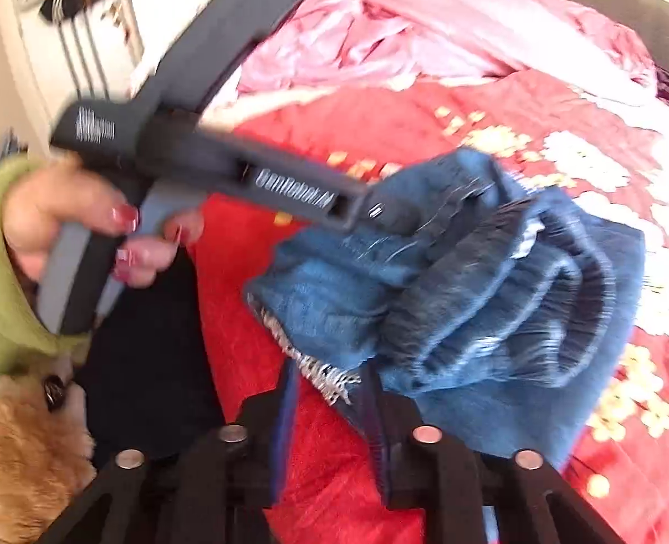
Q1. Camera-wise, the point at (516, 220) or the point at (281, 91), which is closer? Return JSON.
A1. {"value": "point at (516, 220)"}

Q2. Tell me the distance from the camera to the point at (331, 305). [mm] Return JSON.
A2. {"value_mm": 162}

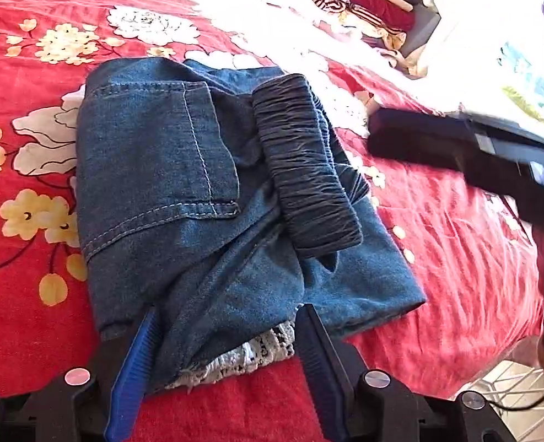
Q3. Camera-wise, the point at (23, 26) or the point at (188, 203), which is closer? Return JSON.
A3. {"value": "point at (188, 203)"}

Q4. Tell me the distance from the camera to the point at (420, 74). [mm] Return JSON.
A4. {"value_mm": 1599}

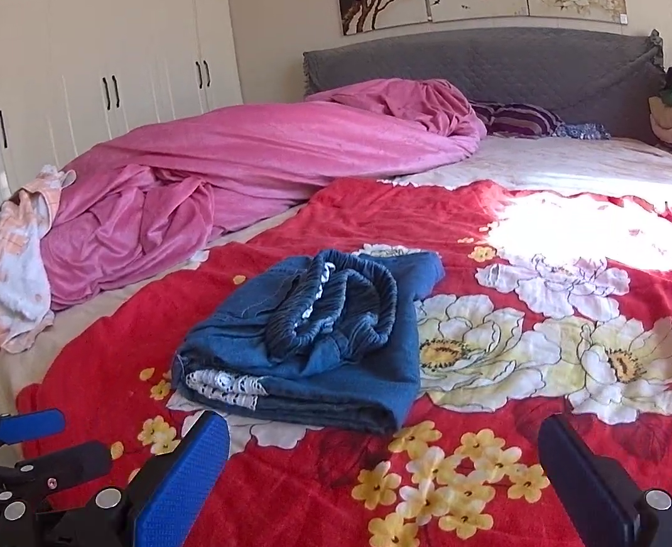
Q5. Camera-wise, the point at (428, 268) or the point at (348, 48), which is closer? Return JSON.
A5. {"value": "point at (428, 268)"}

Q6. Tell me the distance from the camera to the point at (412, 471). [mm] Return JSON.
A6. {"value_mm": 195}

